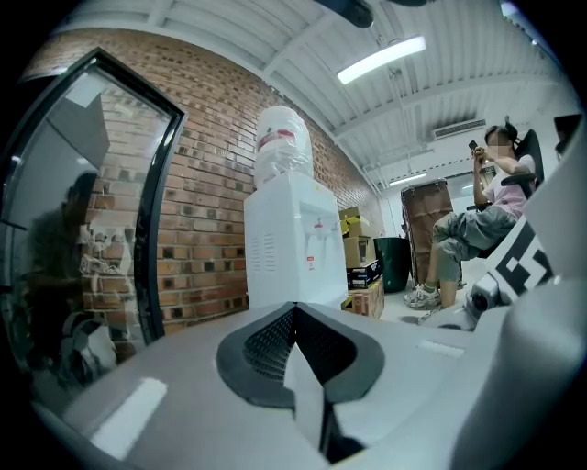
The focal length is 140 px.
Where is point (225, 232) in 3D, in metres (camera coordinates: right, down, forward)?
(-0.322, -0.009, 0.621)

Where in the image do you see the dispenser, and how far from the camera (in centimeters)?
(289, 239), 36.4 centimeters

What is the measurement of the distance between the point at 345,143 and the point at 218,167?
317.2 centimetres

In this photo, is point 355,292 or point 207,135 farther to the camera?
point 355,292

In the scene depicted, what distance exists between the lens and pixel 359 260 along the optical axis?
93.5cm

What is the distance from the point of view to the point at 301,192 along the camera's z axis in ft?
1.287

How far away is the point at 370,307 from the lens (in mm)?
740

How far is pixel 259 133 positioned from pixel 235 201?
359 mm

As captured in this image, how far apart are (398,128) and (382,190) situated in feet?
7.557

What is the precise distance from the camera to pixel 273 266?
1.325 ft

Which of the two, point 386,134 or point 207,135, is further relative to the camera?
point 386,134

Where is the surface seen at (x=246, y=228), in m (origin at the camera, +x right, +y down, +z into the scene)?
(-0.183, -0.025, 0.527)

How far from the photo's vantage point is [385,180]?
3997 millimetres

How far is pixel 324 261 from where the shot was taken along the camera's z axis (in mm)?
480

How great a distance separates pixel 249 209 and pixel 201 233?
0.808ft

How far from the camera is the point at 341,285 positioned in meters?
0.512

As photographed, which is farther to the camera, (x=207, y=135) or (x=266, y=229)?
(x=207, y=135)

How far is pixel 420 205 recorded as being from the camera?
3.053 feet
